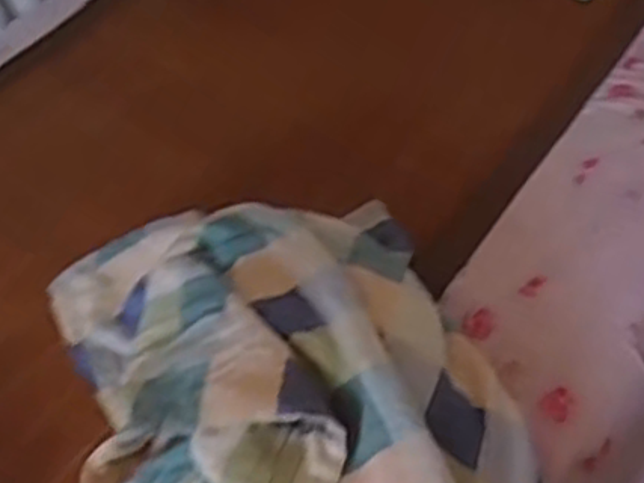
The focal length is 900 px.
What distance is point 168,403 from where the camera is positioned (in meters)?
0.913

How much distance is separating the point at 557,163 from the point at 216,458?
58.0 centimetres

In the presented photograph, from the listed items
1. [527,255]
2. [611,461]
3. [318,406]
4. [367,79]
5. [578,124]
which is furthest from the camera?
[367,79]

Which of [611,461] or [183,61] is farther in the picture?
[183,61]

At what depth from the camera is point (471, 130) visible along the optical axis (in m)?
1.320

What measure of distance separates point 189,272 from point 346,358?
0.246 m

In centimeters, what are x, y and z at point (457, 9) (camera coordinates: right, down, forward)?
(23.0, -39.4, 148.4)

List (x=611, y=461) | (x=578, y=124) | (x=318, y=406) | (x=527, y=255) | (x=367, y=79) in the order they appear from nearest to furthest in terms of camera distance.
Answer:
(x=318, y=406) → (x=611, y=461) → (x=527, y=255) → (x=578, y=124) → (x=367, y=79)

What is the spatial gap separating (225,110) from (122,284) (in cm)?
39.5

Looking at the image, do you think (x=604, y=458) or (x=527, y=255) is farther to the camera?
(x=527, y=255)

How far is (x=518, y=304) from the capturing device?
1041 millimetres

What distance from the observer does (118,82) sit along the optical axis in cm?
144.8

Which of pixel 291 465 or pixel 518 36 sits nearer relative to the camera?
pixel 291 465

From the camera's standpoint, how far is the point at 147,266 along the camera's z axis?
3.694 feet

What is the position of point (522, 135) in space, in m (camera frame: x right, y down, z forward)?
(0.303, -0.159, 1.318)

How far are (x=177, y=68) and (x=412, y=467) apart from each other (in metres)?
0.816

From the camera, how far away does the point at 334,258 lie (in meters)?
1.032

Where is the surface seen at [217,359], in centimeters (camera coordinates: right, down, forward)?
(-9.8, 11.4, 91.0)

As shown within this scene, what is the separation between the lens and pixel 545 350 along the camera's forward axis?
99.5 cm

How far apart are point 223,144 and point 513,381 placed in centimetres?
67.8

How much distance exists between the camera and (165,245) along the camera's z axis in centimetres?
113.3

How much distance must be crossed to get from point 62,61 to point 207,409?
2.498ft

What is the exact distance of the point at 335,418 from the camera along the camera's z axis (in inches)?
33.79
